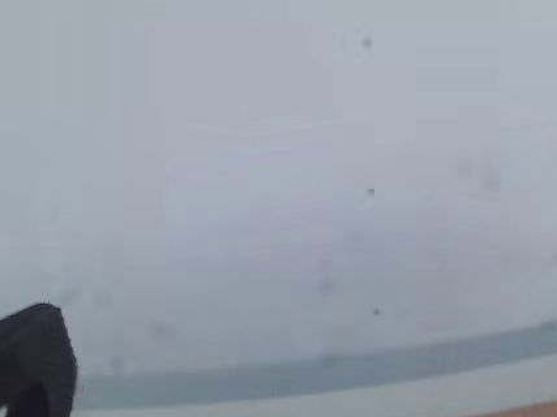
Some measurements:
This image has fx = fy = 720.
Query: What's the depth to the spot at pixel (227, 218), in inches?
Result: 23.8
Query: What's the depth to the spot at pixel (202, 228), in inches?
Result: 23.9
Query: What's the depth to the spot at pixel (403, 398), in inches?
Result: 18.4
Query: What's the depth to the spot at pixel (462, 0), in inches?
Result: 20.3
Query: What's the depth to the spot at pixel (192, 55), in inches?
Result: 21.0
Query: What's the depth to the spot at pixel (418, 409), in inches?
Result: 17.9
